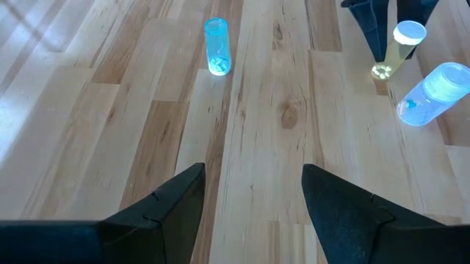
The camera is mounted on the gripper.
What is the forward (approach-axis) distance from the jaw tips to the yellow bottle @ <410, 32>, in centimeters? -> 14.7 centimeters.
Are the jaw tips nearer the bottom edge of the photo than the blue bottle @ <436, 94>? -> Yes.
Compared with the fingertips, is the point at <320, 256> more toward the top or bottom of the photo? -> Bottom.
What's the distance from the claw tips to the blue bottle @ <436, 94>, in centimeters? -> 19.6 centimeters.
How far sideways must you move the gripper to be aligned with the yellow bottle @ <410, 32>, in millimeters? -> Right: 154 millimeters.
